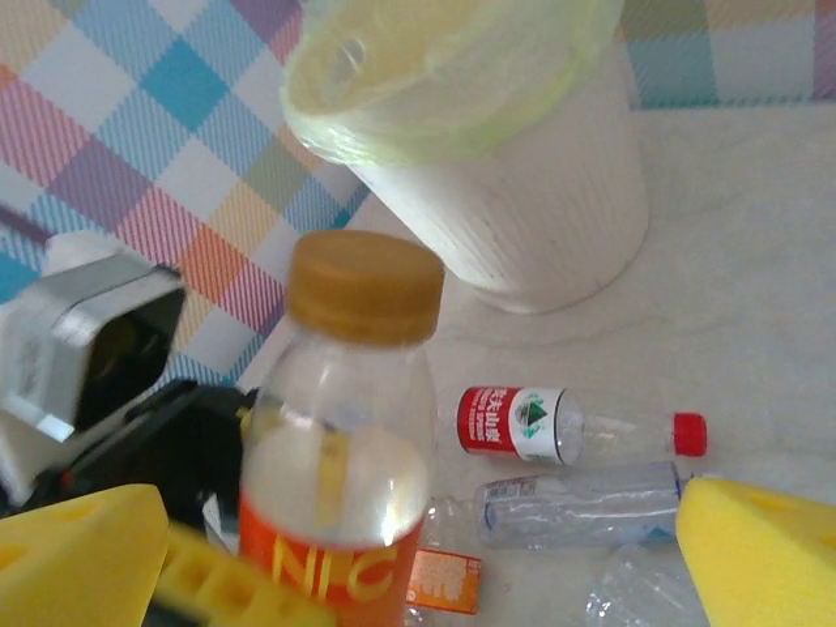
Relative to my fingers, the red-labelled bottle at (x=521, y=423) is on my right.
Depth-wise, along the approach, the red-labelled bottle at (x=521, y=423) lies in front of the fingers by 10.6 inches.
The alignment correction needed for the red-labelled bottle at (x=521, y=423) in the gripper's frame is 3.4 inches right and 7.6 inches down.
